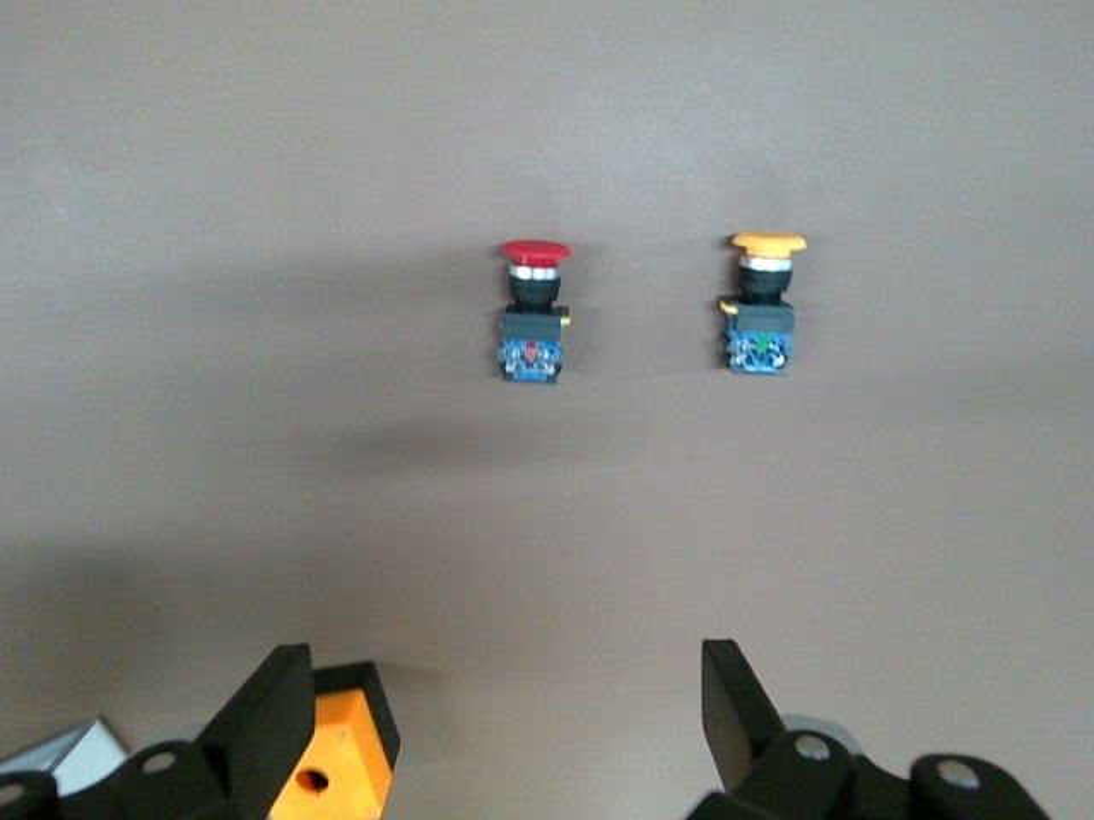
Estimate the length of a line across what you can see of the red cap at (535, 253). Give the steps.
Real span ≈ 3.4 cm
Opposite edges: (503, 250), (565, 257)
Apparent span = sqrt((565 - 503)^2 + (257 - 250)^2) = 62 px
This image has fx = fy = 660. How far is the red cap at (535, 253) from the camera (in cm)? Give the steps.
Distance = focal length * real span / apparent span = 660 * 3.4 / 62 = 36.2 cm
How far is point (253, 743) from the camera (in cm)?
11.9
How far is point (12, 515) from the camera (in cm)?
43.4
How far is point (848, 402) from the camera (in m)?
0.409
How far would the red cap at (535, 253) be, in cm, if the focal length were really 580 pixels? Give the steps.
Distance = focal length * real span / apparent span = 580 * 3.4 / 62 = 31.8 cm
